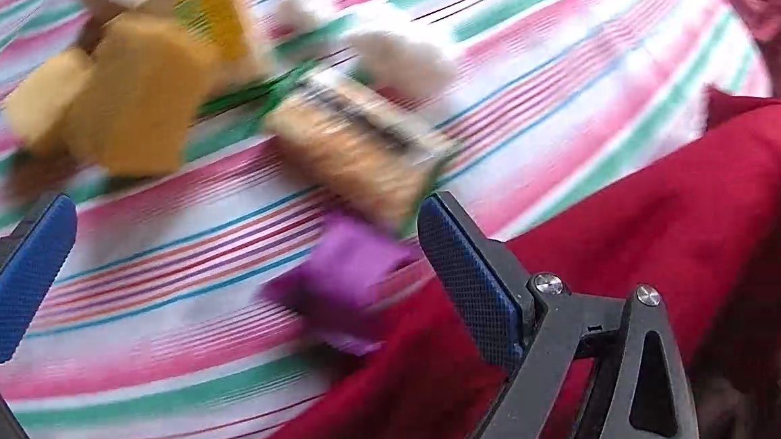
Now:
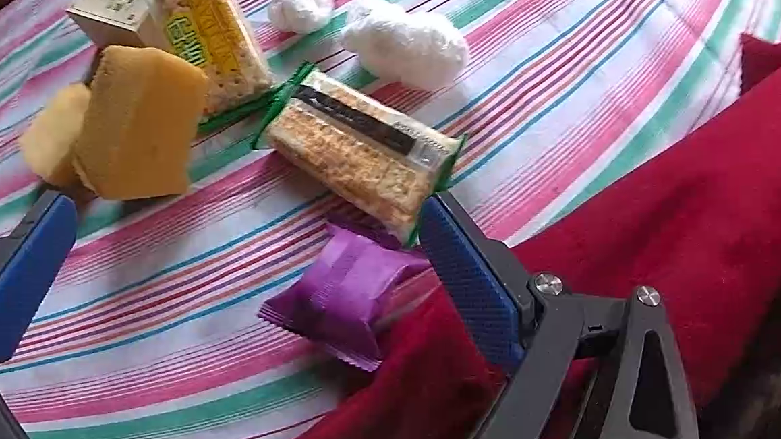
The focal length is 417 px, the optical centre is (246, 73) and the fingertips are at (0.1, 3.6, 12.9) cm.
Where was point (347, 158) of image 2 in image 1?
[346, 152]
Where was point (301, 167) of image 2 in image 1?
[300, 156]
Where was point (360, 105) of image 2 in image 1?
[362, 104]
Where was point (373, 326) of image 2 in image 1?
[365, 313]
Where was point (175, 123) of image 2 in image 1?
[179, 103]
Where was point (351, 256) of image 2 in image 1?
[349, 246]
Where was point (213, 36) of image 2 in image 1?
[219, 22]
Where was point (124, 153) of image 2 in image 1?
[124, 128]
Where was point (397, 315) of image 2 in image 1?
[388, 304]
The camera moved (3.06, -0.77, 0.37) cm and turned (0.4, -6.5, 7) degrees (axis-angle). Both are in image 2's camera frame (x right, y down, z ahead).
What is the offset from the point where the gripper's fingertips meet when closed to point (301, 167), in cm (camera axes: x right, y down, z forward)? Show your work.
Same point in image 1: (300, 156)
Lens distortion: small
Corrected for the turn = (300, 156) rotated by (-0.4, 6.5, -7) degrees = (359, 151)
Parallax in x = 359 − 301 = 58 px
Pixels from centre = 359 − 246 = 113 px
Depth = (focal length × move right − pixels from centre × move ahead) / parallax = (417 × 3.06 − 113 × 0.37) / 58 = (1276.02 − 41.81) / 58 = 1234.21 / 58 = 21.3 cm
Right of the camera ≈ 2.9 cm
Down from the camera ≈ 5.0 cm
From the fingertips = (right, down, depth) − fingertips = (2.9, 5.0, 21.3) − (0.1, 3.6, 12.9) = (2.8, 1.4, 8.4) cm
Would the fingertips close on that exact spot? no
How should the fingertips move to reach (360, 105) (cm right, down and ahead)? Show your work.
Same point in image 1: (362, 104)
Lens distortion: small
Corrected for the turn = (362, 104) rotated by (-0.4, 6.5, -7) degrees = (418, 90)
Parallax in x = 418 − 360 = 58 px
Pixels from centre = 418 − 246 = 172 px
Depth = (focal length × move right − pixels from centre × move ahead) / parallax = (417 × 3.06 − 172 × 0.37) / 58 = (1276.02 − 63.64) / 58 = 1212.38 / 58 = 20.9 cm
Right of the camera ≈ 5.9 cm
Down from the camera ≈ 1.7 cm
From the fingertips = (right, down, depth) − fingertips = (5.9, 1.7, 20.9) − (0.1, 3.6, 12.9) = (5.8, -1.9, 8.0) cm
Would the fingertips close on that exact spot? no
